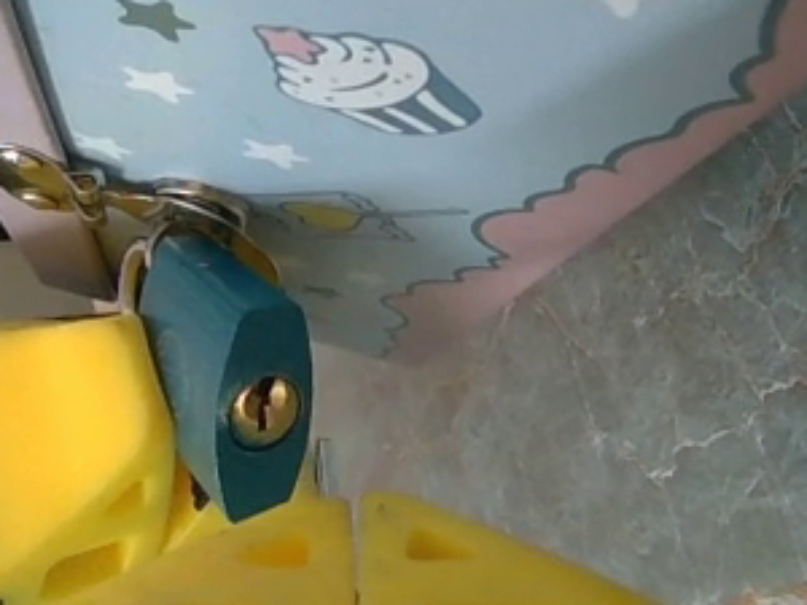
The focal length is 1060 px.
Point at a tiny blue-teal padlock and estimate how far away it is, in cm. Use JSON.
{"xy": [229, 334], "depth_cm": 11.5}
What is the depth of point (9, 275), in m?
0.198
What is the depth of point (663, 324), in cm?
20.9
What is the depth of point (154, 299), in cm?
12.7
